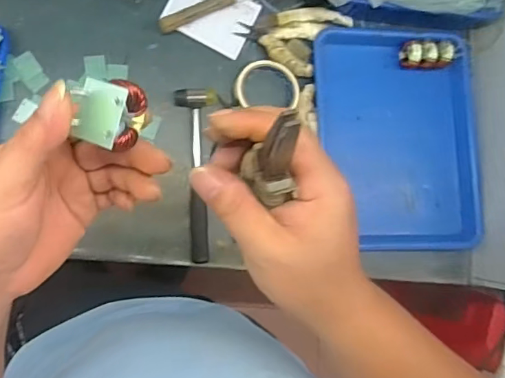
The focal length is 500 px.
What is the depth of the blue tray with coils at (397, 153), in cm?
77.7
